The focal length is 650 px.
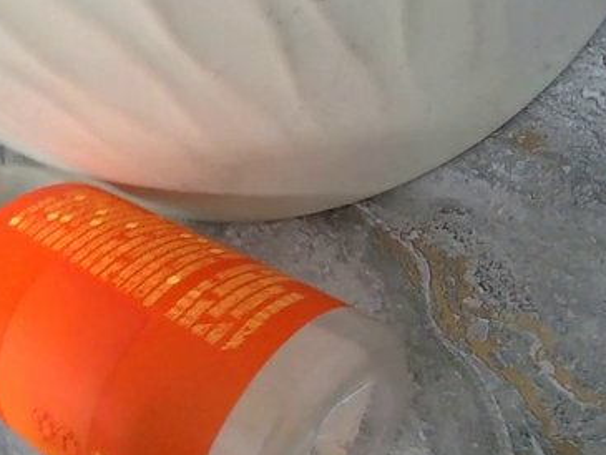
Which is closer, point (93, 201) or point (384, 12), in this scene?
point (384, 12)

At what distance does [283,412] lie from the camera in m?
0.10

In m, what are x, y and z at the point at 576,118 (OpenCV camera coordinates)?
(0.068, -0.027, 0.162)

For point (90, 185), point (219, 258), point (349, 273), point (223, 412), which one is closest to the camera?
point (223, 412)

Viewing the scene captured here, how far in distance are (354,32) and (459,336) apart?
0.262 feet

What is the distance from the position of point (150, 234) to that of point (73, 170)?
0.116ft

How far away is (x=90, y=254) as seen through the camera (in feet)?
0.41

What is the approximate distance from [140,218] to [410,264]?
68 mm

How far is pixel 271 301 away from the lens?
0.11 meters

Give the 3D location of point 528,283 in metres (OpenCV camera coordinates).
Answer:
(0.054, 0.013, 0.153)

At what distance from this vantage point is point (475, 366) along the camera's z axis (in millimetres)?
150

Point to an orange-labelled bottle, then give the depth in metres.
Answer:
[130,361], 0.110 metres

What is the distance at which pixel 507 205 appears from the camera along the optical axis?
0.16 metres

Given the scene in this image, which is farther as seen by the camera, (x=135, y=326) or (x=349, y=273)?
(x=349, y=273)

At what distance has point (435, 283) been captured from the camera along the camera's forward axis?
16.0 cm

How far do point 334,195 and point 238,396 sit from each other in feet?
0.24

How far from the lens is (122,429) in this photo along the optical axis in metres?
0.11

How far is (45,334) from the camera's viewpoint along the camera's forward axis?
11.8 cm
